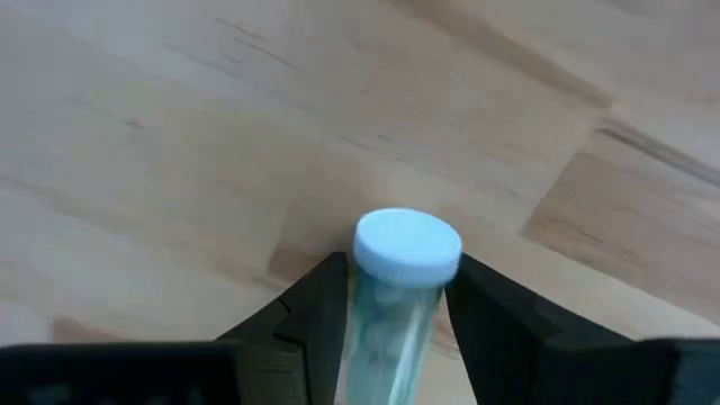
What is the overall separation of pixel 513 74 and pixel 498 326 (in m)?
0.06

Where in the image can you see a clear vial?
(399,282)

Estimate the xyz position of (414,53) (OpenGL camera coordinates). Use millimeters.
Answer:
(11, 36, -88)

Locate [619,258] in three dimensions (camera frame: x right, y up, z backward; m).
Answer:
(0.080, -0.018, -0.115)

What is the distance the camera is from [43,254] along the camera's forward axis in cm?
10.7

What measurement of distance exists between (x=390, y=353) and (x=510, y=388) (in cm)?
3.8

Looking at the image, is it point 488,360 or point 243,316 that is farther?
point 243,316

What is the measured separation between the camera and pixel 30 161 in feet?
0.31

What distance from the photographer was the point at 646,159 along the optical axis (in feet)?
0.33

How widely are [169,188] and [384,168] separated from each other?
0.195 ft

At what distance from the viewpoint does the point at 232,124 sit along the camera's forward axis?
9.3 cm

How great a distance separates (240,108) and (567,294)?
11.6cm

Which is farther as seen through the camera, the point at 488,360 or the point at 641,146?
the point at 641,146

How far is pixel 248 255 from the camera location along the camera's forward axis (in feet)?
0.36

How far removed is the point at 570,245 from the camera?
0.367 ft

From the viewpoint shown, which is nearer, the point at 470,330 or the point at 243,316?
the point at 470,330

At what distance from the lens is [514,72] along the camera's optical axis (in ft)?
0.30

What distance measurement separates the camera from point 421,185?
0.10 metres
